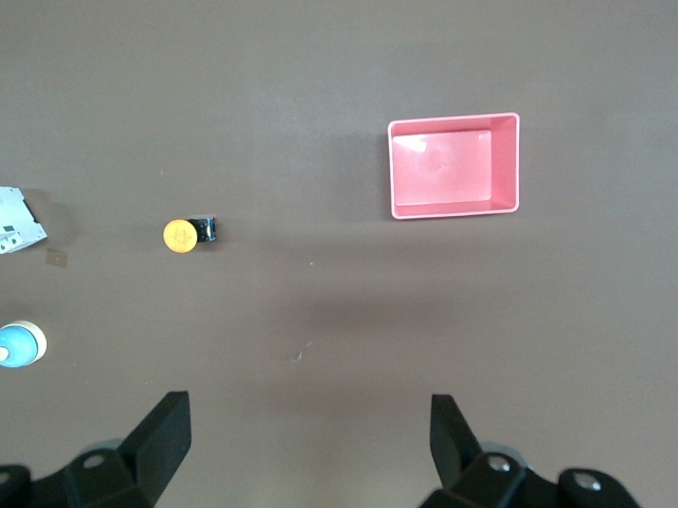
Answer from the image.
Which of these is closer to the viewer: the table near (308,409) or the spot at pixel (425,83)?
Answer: the spot at pixel (425,83)
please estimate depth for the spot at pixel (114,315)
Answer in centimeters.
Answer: Close to 58 cm.
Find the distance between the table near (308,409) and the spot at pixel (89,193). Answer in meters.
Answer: approx 0.43 m
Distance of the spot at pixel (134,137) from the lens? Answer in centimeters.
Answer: The spot at pixel (134,137) sits about 53 cm away.
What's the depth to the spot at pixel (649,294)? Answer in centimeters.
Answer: Depth: 55 cm.
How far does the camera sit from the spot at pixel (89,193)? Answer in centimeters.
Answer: 54 cm or so.
